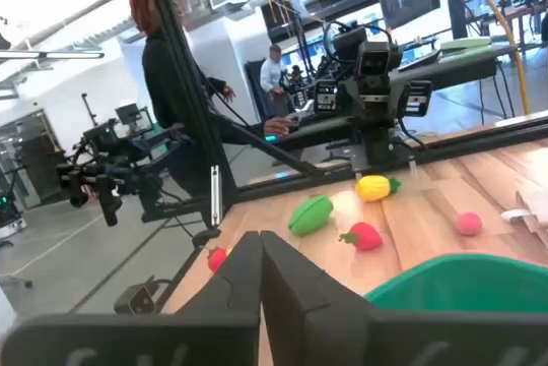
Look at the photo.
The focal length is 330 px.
Query: Must the gripper travel right to line up horizontally with the red toy strawberry @ (362, 237), which stays where it is? Return JSON.
Result: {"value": true}
Query: which direction does the red toy strawberry @ (362, 237) need to be dragged to reach the pink ball @ (469, 222), right or left? Return JSON.
Result: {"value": "right"}
Query: If the gripper moves 60 cm forward, will its fingertips undershoot the red toy strawberry @ (362, 237)? Return JSON.
Result: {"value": false}
